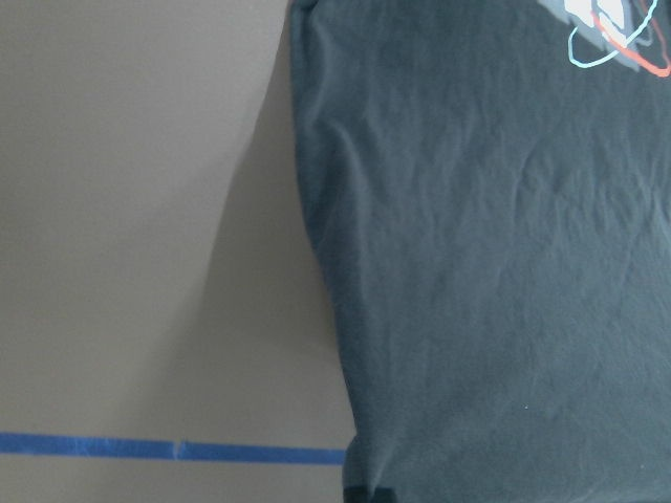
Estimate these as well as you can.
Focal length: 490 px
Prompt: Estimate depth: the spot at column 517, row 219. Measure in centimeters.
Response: Approximately 33.9 cm.

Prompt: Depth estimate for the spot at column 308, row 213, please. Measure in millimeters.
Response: Approximately 284 mm.

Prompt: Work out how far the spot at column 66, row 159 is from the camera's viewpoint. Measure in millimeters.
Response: Approximately 240 mm.

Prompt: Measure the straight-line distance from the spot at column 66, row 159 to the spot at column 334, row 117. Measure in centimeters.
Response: Approximately 14.6 cm.

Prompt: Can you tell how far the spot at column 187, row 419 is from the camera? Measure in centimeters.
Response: Approximately 25.8 cm.

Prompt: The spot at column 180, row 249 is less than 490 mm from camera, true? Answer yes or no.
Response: Yes.

